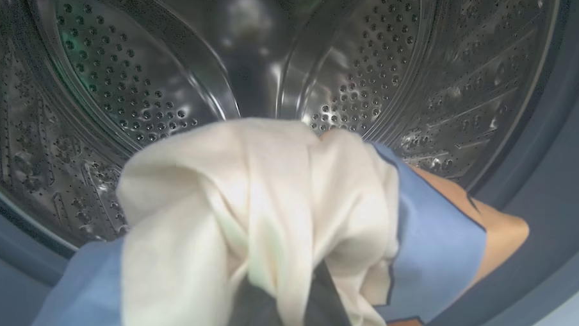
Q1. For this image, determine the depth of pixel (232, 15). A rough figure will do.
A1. around 0.40 m

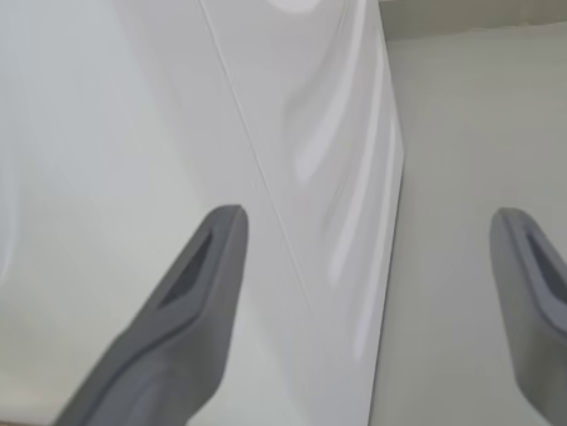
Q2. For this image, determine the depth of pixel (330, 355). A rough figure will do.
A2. around 0.43 m

